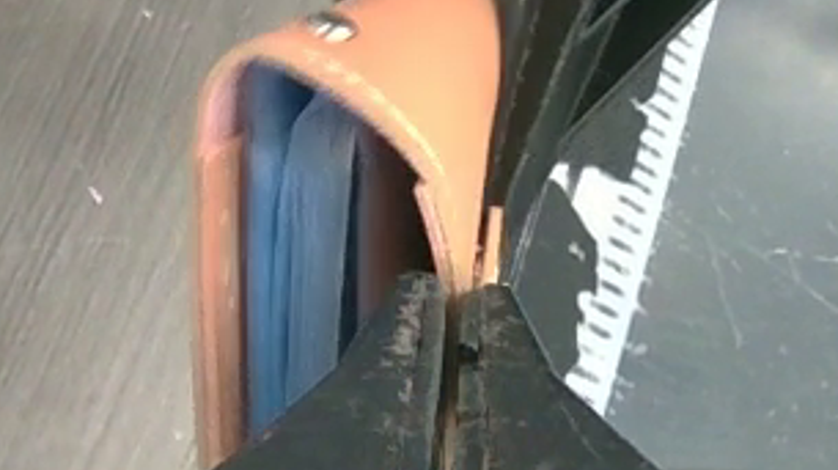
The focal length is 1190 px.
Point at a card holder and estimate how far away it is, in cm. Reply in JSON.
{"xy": [344, 127], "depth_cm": 15.2}
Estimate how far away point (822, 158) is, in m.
0.661
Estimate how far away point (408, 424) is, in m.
0.094
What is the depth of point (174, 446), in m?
0.455
